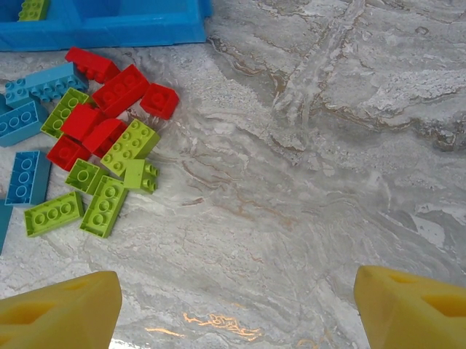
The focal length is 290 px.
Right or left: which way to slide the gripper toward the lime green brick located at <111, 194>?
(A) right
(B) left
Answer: (B)
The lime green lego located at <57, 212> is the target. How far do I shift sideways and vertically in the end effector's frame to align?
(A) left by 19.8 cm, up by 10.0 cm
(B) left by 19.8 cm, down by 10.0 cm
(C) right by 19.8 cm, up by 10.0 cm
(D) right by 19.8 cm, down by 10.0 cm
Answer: (B)
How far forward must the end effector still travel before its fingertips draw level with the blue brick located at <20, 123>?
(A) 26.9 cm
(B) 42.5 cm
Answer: (A)
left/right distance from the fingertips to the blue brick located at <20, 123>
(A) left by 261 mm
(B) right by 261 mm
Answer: (A)
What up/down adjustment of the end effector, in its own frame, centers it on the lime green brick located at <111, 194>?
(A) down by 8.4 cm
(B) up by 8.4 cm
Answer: (A)
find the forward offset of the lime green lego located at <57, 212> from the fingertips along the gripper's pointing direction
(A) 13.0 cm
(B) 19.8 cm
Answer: (B)
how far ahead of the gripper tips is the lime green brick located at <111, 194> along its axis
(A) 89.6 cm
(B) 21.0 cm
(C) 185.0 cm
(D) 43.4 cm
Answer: (B)
